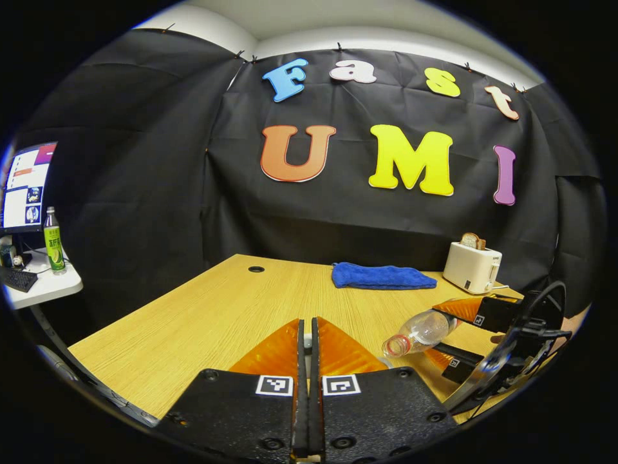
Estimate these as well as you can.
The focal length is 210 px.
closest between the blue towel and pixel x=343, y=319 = pixel x=343, y=319
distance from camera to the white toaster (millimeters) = 469
